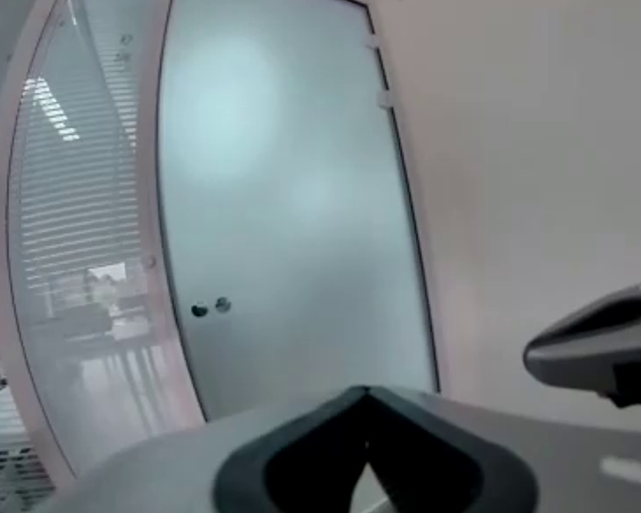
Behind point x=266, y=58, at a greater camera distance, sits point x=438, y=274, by 193mm.
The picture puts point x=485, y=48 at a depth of 631mm.
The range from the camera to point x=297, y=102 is 790mm.
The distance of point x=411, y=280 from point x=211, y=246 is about 685mm.
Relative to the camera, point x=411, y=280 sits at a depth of 938mm.
